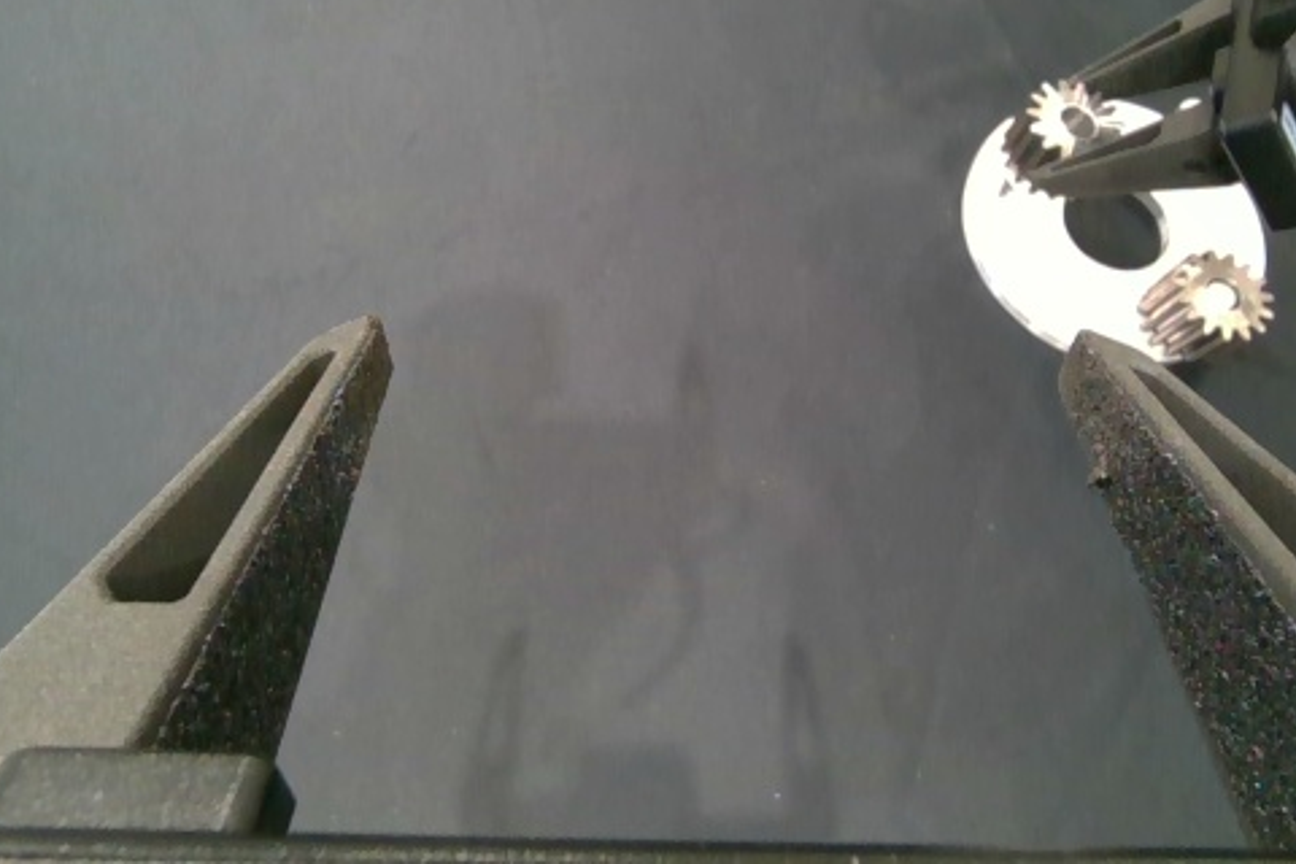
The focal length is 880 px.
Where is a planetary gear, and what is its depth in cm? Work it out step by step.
Position in the image: (1208, 301)
Edges: (1188, 261), (1219, 344)
Size in the image = sqrt((1219 - 1188)^2 + (344 - 261)^2) = 89 px
True size: about 3.6 cm
Distance = focal length * true size / size in the image = 880 * 3.6 / 89 = 35.6 cm
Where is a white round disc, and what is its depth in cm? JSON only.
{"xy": [1065, 295], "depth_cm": 37.6}
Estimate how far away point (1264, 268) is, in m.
0.391
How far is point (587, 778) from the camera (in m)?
0.308
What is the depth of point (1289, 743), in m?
0.079
